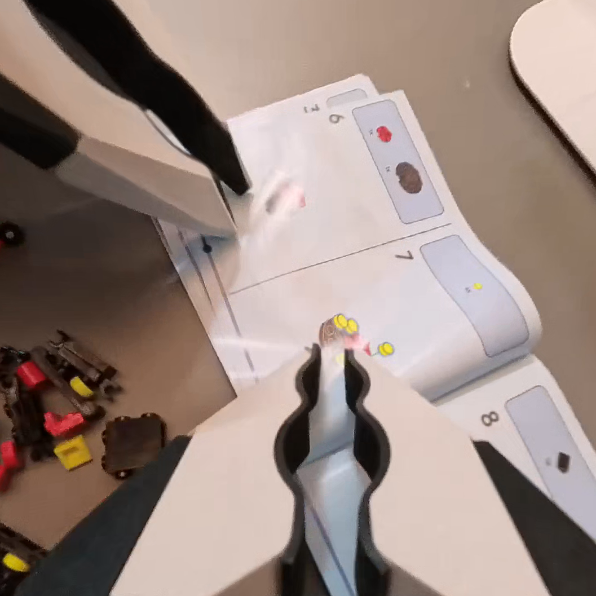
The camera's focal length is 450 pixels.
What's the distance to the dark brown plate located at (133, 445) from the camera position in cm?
13.7 cm.
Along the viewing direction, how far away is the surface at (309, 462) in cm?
14.1 cm.
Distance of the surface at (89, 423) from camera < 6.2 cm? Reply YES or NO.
NO.
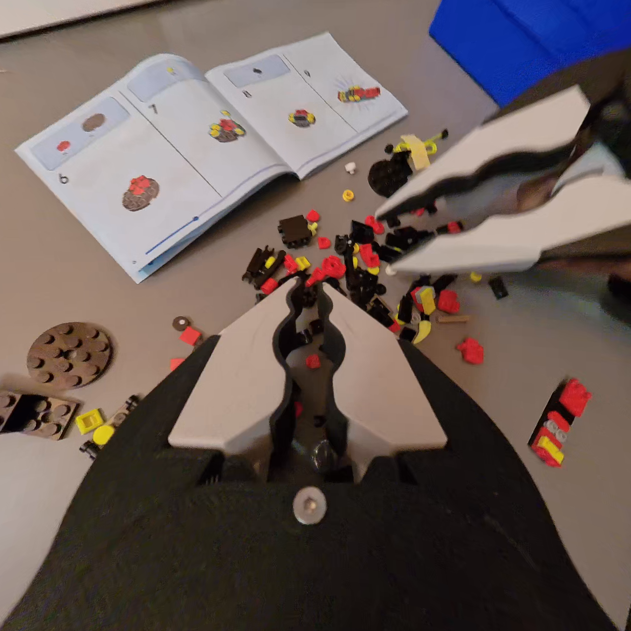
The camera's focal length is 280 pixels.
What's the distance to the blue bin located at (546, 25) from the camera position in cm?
23.3 cm.
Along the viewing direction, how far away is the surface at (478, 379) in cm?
19.3 cm.
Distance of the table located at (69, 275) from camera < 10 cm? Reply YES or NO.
NO.
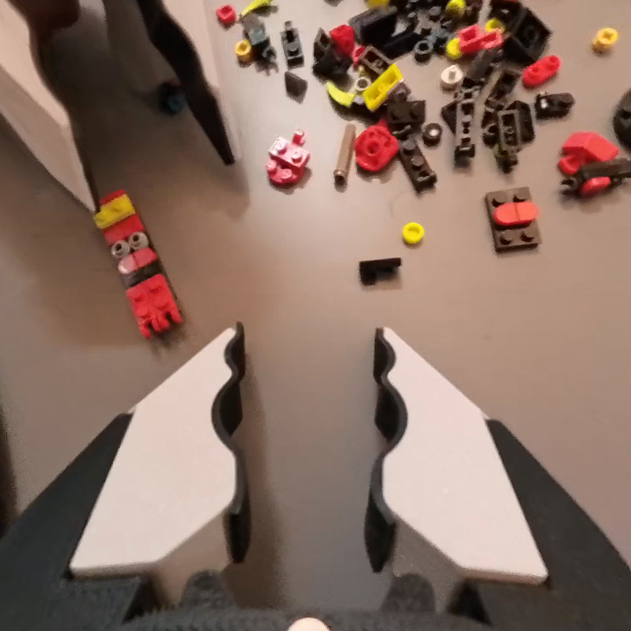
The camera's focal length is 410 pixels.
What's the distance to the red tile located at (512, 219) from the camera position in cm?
16.1 cm.
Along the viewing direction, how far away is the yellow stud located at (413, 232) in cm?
16.9 cm.
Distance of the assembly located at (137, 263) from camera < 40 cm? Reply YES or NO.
YES.
